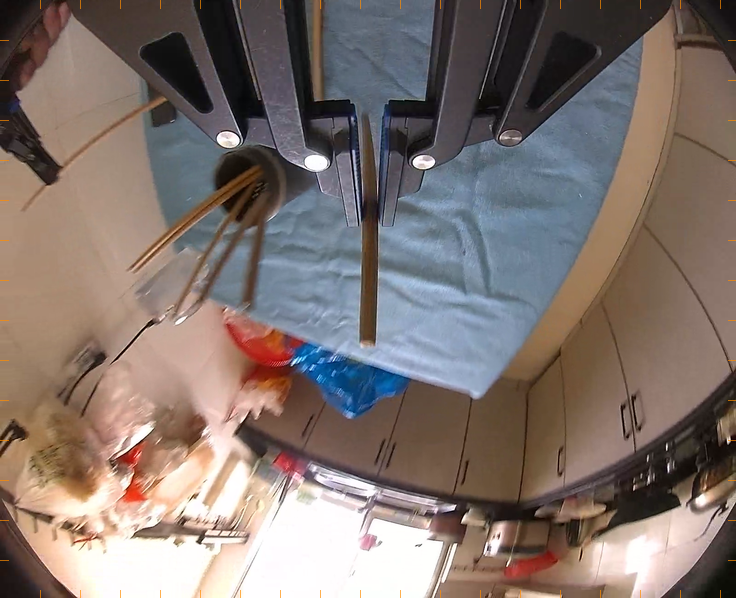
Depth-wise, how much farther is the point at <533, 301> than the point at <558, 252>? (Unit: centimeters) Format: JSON {"estimate_cm": 5.3}
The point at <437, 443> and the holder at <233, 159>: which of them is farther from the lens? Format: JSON {"estimate": "point at <437, 443>"}
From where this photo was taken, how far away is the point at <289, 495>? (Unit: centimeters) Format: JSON {"estimate_cm": 139.3}
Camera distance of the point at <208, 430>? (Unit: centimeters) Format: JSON {"estimate_cm": 85.1}
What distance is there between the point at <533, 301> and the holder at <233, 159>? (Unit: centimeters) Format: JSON {"estimate_cm": 38.6}
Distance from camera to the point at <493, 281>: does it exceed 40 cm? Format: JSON {"estimate": false}
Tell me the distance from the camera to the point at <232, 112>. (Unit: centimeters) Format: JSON {"estimate_cm": 5.7}
